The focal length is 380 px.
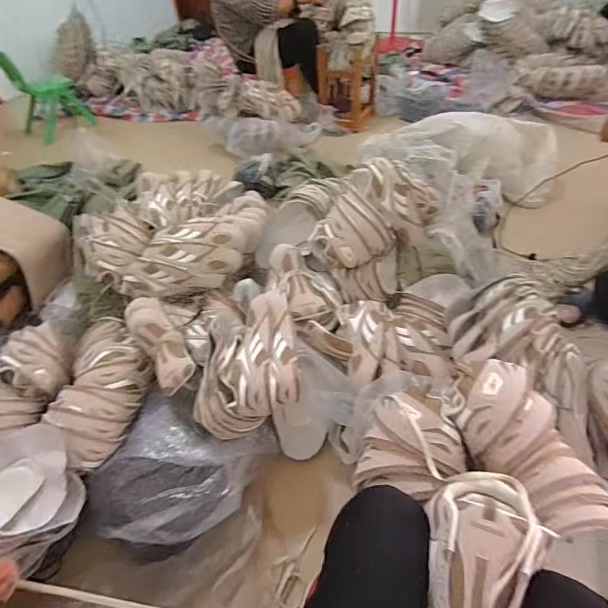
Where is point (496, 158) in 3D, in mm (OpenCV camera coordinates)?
(746, -565, 1459)

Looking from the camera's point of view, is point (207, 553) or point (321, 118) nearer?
point (207, 553)

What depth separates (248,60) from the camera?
6.869ft

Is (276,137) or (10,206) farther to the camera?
(276,137)

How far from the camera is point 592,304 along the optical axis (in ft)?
3.537

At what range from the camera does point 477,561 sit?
1.310 ft

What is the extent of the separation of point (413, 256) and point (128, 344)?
78.4 cm

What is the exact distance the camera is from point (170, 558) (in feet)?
2.297

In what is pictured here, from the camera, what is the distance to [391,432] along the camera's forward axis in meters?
0.589

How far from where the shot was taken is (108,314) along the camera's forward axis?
1036 mm

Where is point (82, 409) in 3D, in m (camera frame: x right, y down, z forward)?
(-0.448, 0.213, 0.762)

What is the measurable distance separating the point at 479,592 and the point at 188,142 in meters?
2.855

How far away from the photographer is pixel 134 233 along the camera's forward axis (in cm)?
102.7

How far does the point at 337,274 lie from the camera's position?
1037mm

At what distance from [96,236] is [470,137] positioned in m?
1.359

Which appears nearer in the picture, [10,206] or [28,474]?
[28,474]

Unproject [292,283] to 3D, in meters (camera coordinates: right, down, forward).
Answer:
(-0.029, -0.049, 0.926)

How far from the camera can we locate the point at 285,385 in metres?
0.708

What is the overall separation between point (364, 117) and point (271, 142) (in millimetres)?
597

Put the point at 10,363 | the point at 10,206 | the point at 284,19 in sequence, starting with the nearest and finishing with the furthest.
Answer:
the point at 10,363 < the point at 10,206 < the point at 284,19

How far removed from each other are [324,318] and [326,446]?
29.8cm

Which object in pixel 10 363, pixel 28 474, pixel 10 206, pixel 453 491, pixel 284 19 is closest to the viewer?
pixel 453 491

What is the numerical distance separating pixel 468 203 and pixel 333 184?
436 millimetres
